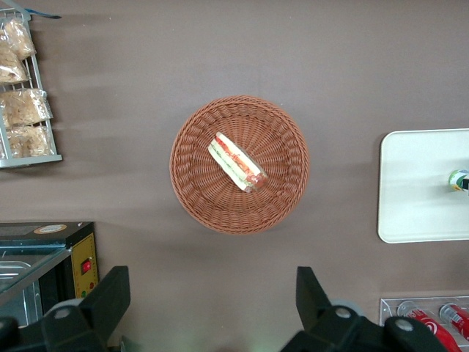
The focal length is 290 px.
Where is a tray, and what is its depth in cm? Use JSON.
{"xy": [418, 183], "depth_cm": 64.7}
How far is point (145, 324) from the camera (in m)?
0.686
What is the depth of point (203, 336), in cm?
68.9
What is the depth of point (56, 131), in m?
0.613
